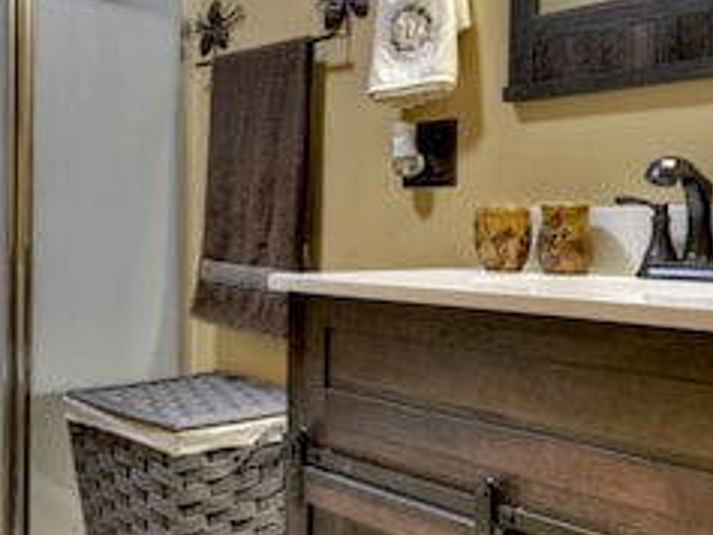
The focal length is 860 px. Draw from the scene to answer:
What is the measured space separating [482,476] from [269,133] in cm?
119

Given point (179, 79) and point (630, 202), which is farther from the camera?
point (179, 79)

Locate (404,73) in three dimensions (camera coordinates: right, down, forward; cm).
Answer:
(8, -38, 172)

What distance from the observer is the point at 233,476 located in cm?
178

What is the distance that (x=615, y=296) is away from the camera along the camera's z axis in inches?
40.1

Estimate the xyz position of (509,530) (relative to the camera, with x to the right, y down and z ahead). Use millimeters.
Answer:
(165, 301, 1063)

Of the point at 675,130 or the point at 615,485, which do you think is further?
the point at 675,130

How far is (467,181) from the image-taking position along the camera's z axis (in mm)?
1738

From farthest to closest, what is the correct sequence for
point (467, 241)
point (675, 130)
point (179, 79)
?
point (179, 79) → point (467, 241) → point (675, 130)

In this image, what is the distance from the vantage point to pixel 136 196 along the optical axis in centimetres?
233

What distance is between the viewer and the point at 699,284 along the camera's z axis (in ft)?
4.39

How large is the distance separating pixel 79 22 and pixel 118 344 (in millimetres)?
885

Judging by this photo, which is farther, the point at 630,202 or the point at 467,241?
the point at 467,241

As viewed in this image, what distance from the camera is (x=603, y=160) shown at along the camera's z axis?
1542 mm

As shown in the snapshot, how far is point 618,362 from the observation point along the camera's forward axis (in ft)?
3.24

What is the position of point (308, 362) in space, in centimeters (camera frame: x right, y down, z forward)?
(-8, 14, 130)

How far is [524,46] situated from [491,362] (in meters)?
0.74

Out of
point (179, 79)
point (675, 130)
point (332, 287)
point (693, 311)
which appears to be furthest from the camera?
point (179, 79)

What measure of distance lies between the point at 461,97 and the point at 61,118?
1.07 m

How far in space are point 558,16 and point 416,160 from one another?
0.37 meters

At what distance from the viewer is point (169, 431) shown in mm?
1685

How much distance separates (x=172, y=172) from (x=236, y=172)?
0.31 meters

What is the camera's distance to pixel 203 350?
2353mm
